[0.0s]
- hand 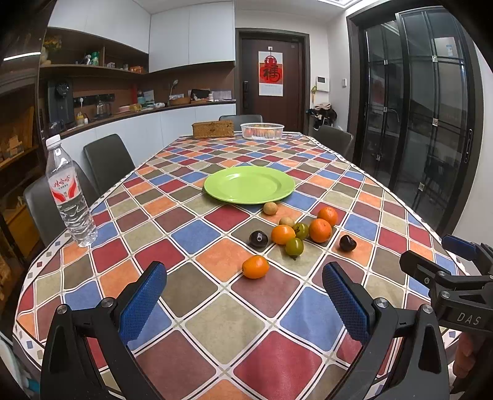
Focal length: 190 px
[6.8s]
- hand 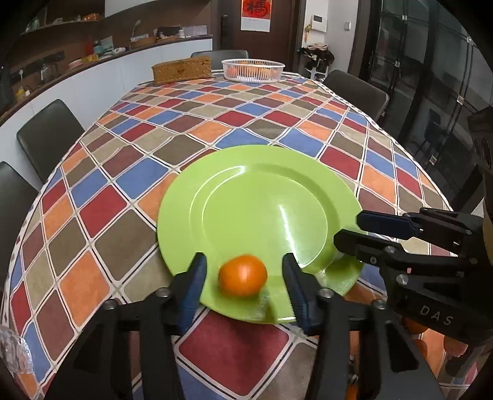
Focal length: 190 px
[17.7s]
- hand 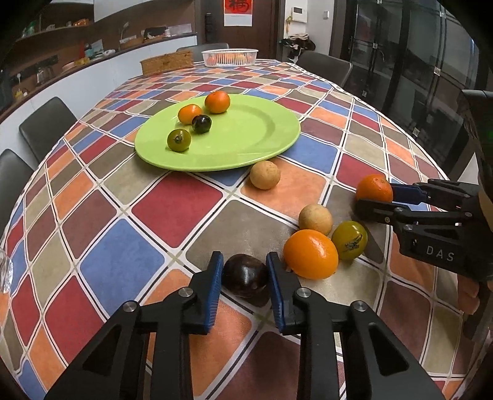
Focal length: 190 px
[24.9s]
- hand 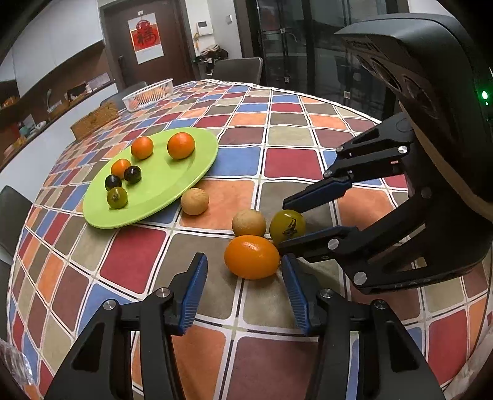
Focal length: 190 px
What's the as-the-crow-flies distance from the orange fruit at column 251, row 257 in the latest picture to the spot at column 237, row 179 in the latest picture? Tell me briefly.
They're about 117 millimetres apart.
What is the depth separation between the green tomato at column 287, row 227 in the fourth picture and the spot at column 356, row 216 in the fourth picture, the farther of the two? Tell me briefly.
24 millimetres, approximately.
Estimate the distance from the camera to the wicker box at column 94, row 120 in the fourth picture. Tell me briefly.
Around 612 millimetres.
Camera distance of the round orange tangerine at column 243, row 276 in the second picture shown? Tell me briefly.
Close to 122 millimetres.
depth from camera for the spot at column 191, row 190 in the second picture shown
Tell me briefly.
I'd estimate 205 millimetres.
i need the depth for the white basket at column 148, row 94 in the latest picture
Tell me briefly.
Roughly 621 millimetres from the viewpoint.
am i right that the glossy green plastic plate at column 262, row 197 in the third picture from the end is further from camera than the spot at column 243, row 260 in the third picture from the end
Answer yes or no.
Yes
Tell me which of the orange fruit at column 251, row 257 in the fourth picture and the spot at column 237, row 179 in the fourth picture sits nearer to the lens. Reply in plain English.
The orange fruit at column 251, row 257 in the fourth picture, I think.
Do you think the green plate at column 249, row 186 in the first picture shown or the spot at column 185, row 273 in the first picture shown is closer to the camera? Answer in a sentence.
I'd say the spot at column 185, row 273 in the first picture shown.
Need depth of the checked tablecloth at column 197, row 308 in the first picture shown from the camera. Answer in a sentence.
The checked tablecloth at column 197, row 308 in the first picture shown sits about 200 millimetres away.
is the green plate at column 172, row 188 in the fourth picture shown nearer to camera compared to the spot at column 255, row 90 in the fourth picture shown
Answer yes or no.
Yes
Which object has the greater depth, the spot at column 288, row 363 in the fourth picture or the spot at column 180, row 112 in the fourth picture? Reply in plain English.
The spot at column 180, row 112 in the fourth picture, I'd say.
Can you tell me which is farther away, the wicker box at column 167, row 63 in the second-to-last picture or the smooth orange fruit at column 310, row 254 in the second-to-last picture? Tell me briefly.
That's the wicker box.
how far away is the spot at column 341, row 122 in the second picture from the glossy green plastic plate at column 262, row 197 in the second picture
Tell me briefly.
That's roughly 360 millimetres.
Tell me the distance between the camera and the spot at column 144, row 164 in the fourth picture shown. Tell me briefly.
Around 265 millimetres.
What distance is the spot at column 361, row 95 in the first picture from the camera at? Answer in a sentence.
The spot at column 361, row 95 in the first picture sits about 1486 millimetres away.
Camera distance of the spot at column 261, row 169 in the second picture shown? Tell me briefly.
It's 242 millimetres away.
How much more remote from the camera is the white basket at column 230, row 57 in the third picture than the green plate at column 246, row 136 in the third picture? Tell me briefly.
About 391 millimetres.
